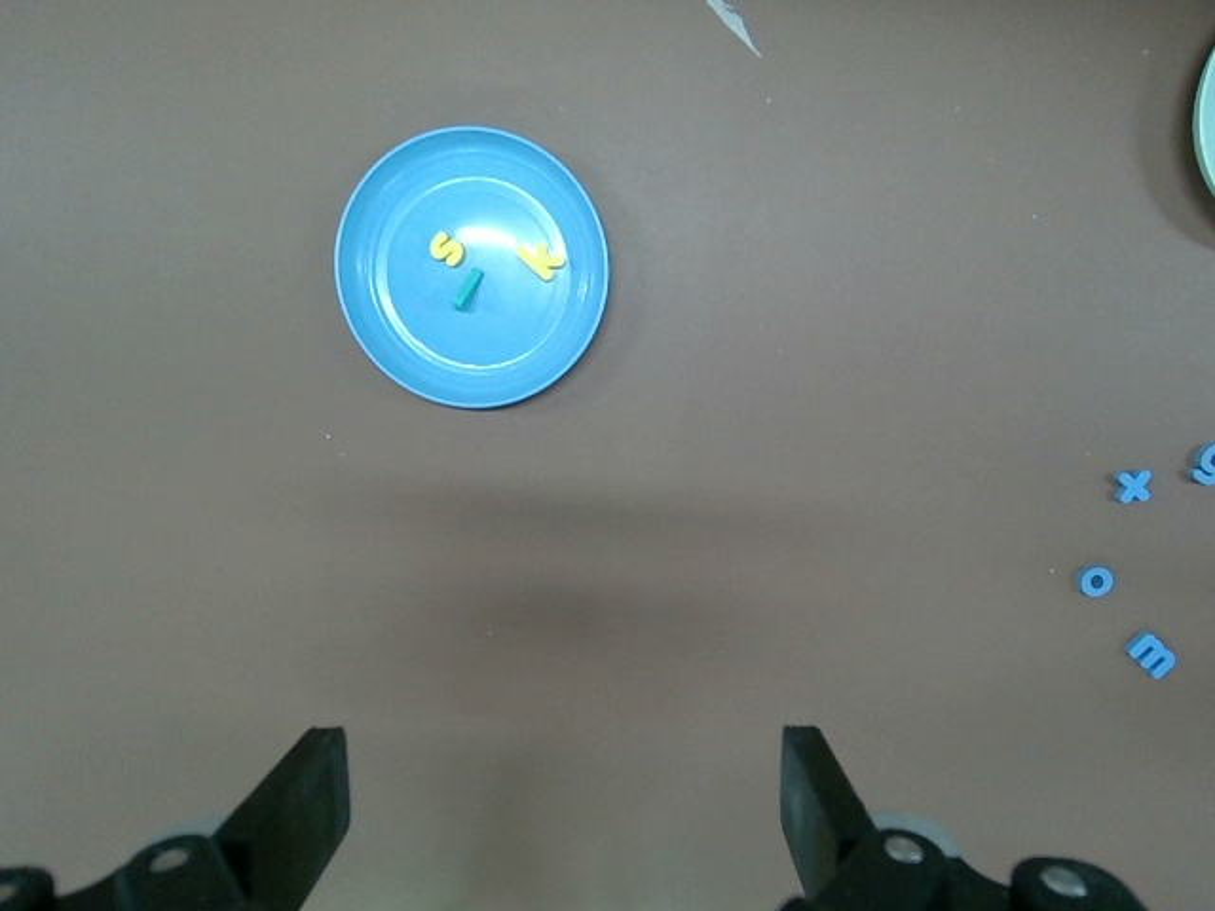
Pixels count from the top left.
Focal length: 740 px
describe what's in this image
A wrist camera view of a brownish-grey surface with a blue plate holding two yellow letters and a small green piece, some blue letters at the right, part of a pale green round item at the right edge, and two dark gripper fingers at the bottom.
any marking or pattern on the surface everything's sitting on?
It's mostly plain, with a few tiny light specks and a pale pointed mark near the top.
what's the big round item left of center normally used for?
It's a plate, normally used for serving or holding food.
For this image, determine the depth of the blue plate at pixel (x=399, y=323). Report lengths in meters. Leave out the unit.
0.552
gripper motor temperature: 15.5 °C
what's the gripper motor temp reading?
15.5 °C
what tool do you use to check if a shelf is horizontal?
a spirit level
